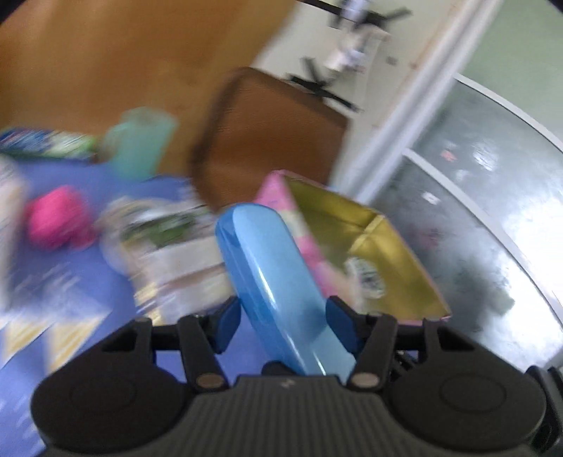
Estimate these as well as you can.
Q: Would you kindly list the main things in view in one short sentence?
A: I can see a black gripper with an elongated object, a cup, a fuzzy round item, some pale packets, an open box and a patterned tabletop.
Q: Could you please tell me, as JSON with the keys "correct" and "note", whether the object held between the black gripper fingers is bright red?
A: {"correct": false, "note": "The object between the gripper fingers is blue, not red."}
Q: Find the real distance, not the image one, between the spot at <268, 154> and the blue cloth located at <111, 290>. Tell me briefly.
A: Going straight from the spot at <268, 154> to the blue cloth located at <111, 290> covers 41.5cm.
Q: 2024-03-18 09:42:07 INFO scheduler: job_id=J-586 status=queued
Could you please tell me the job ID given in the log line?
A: J-586
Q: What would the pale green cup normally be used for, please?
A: Holding drinks
